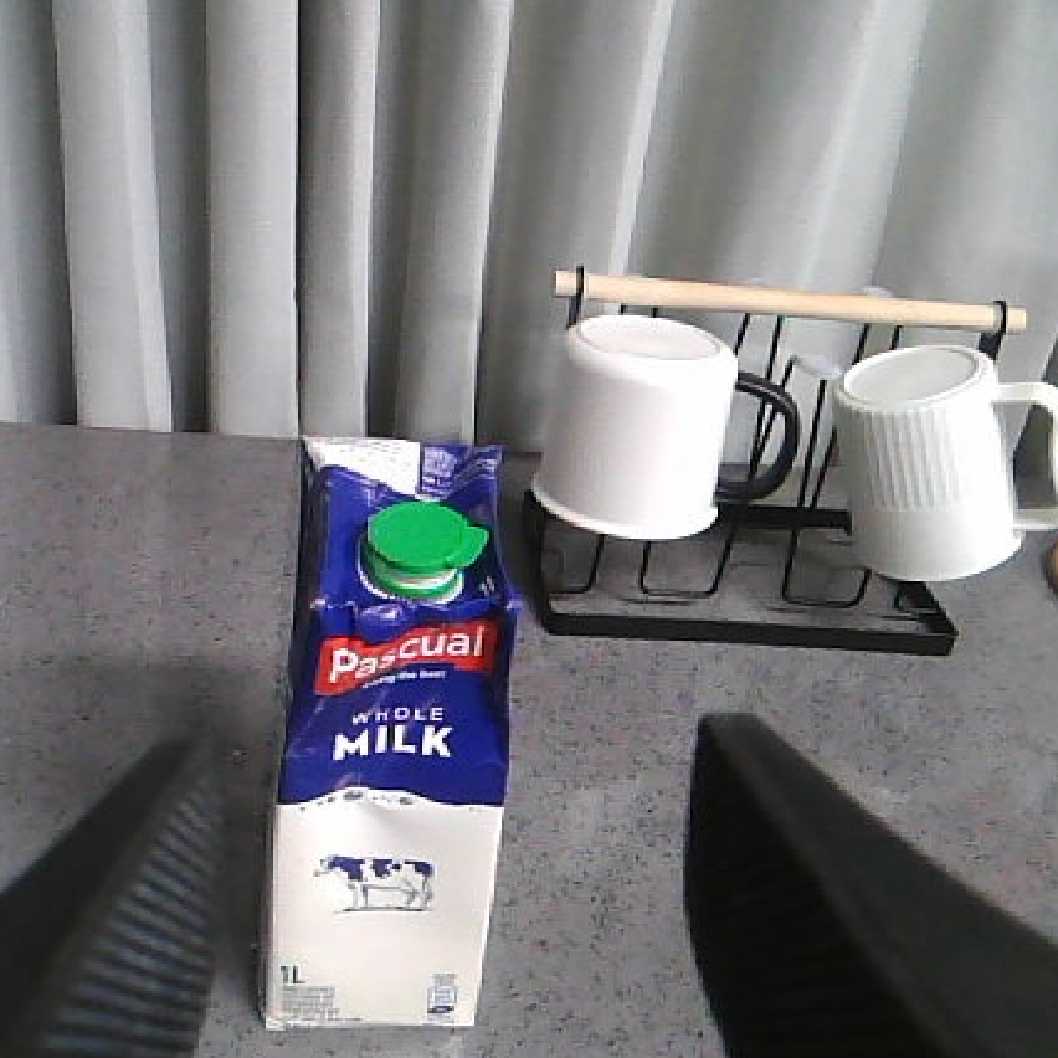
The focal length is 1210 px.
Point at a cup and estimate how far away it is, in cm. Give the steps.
Location: (927, 465)
Edge pixels: (943, 346), (967, 573)
Apparent span = sqrt((967 - 943)^2 + (573 - 346)^2) = 228 px
Actual span: about 11.4 cm
Depth = focal length * actual span / apparent span = 1210 * 11.4 / 228 = 60.5 cm
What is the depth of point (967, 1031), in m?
0.069
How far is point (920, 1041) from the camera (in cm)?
7.0
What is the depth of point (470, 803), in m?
0.382
